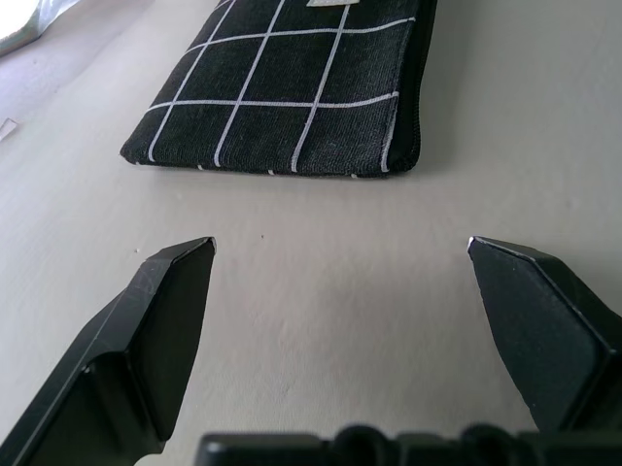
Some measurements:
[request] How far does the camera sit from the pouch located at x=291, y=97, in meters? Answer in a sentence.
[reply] From where the picture was taken, the pouch located at x=291, y=97 is about 0.157 m away.
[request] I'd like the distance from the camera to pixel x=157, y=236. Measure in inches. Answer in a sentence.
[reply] The estimated depth of pixel x=157, y=236 from the camera is 6.3 in.
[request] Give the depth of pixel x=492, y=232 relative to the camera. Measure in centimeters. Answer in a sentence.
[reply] In camera coordinates, pixel x=492, y=232 has a depth of 11.3 cm.
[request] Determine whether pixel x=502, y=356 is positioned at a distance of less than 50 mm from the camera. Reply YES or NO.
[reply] NO
